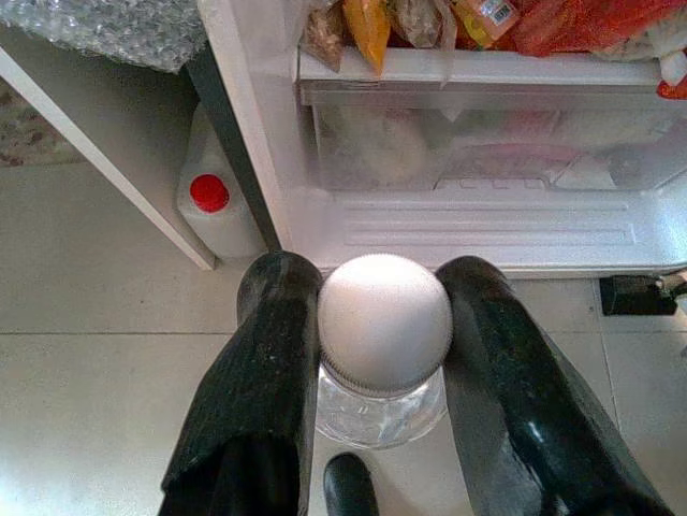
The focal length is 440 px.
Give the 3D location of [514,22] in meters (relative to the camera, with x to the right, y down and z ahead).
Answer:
(0.161, -0.226, 0.420)

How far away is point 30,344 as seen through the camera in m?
0.74

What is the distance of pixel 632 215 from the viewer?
0.73 meters

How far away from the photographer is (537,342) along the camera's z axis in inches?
2.62

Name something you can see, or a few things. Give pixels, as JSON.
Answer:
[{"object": "white-capped clear jar", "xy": [382, 341]}]

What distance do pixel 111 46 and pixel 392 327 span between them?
26.3 centimetres

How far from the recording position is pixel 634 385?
73.0 cm

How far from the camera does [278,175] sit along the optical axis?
1.363 ft

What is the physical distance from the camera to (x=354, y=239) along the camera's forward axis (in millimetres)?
733

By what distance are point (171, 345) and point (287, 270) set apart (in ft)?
2.36

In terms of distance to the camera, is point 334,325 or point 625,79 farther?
point 625,79

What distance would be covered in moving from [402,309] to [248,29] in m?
0.25

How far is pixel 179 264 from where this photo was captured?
775 millimetres

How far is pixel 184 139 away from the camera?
0.63 metres

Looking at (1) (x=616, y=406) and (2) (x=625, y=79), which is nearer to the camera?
(2) (x=625, y=79)

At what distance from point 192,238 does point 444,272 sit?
635 millimetres

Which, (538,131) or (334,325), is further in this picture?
(538,131)

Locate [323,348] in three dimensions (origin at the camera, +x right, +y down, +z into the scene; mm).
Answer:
(-5, 17, 84)
